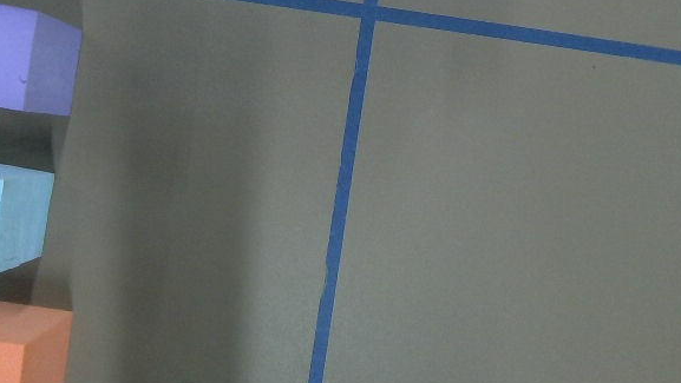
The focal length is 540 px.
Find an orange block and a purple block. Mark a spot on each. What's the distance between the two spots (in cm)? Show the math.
Orange block: pixel (12, 343), depth ~ 32.6 cm
Purple block: pixel (18, 52), depth ~ 31.9 cm
Gap in the image plane ~ 17.4 cm
Depth gap = 32.6 - 31.9 = 0.7 cm
Distance = sqrt(gap in the image plane**2 + depth gap**2) = sqrt(17.4**2 + 0.7**2) = 17.4 cm
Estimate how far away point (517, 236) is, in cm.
39.1
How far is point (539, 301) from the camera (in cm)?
39.4
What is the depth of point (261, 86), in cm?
38.3
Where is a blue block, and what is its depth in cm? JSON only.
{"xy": [4, 199], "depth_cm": 32.4}
